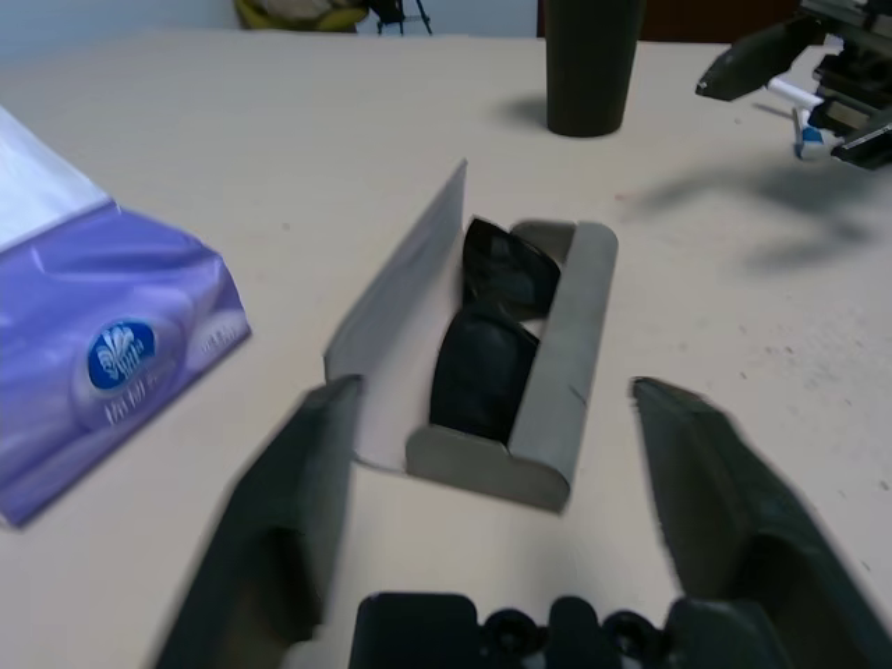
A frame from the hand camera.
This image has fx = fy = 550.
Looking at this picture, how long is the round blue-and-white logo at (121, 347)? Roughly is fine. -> 3 cm.
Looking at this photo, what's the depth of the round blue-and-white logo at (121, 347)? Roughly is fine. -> 20 cm.
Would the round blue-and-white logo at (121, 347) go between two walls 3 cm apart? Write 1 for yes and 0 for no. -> 1
